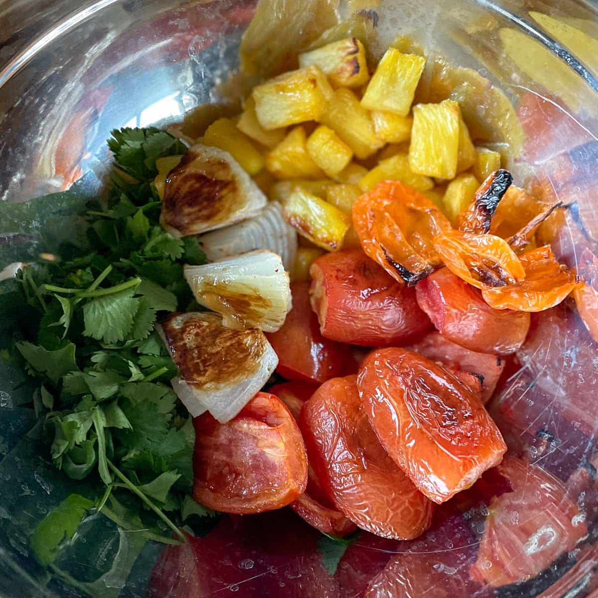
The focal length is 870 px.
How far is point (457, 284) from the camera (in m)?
0.299
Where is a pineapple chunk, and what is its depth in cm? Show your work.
Pixel: (292, 98)
Opposite edges: (255, 112), (329, 83)
Apparent span = √((329 − 255)² + (112 − 83)²) = 79 px
True span ≈ 2.9 cm
Distance from the camera = focal length × true span / apparent span = 870 × 2.9 / 79 = 31.9 cm
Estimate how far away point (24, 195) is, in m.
0.297
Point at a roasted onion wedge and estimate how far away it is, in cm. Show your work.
Pixel: (216, 363)
Opposite edges: (164, 321), (254, 394)
Apparent span = √((254 − 164)² + (394 − 321)²) = 116 px
True span ≈ 3.8 cm
Distance from the camera = focal length × true span / apparent span = 870 × 3.8 / 116 = 28.5 cm
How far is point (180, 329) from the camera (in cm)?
28.9
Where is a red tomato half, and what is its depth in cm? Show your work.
Pixel: (359, 465)
Opposite edges: (314, 393), (407, 538)
Apparent span = √((407 − 314)² + (538 − 393)²) = 172 px
True span ≈ 5.6 cm
Distance from the camera = focal length × true span / apparent span = 870 × 5.6 / 172 = 28.3 cm
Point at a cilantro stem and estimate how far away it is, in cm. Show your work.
Pixel: (144, 499)
Opposite edges: (105, 460), (185, 538)
Apparent span = √((185 − 105)² + (538 − 460)²) = 112 px
True span ≈ 3.4 cm
Distance from the camera = focal length × true span / apparent span = 870 × 3.4 / 112 = 26.4 cm
